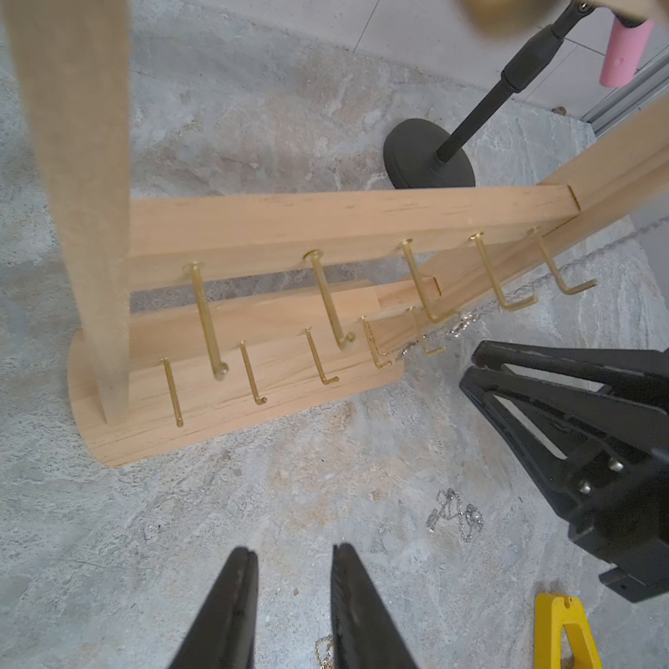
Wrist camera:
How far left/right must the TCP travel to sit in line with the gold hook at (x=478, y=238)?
Right by 7.5 centimeters
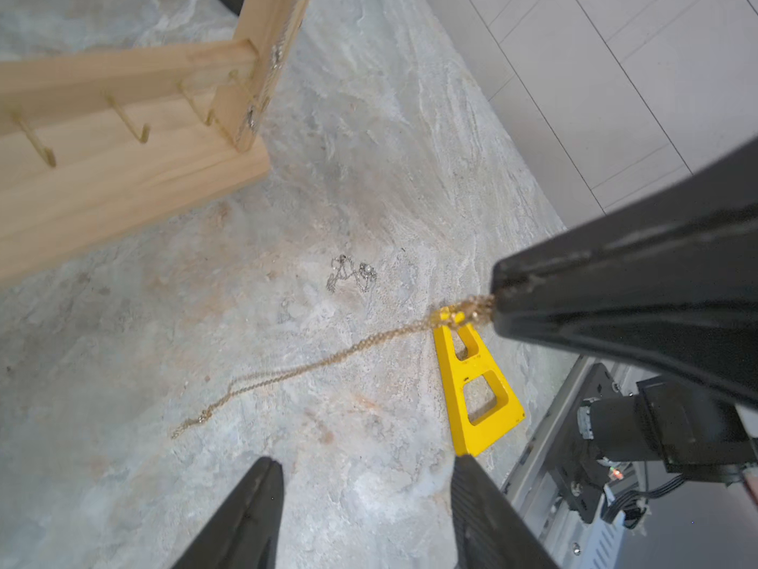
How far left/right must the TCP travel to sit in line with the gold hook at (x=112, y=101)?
Left by 13.4 centimeters
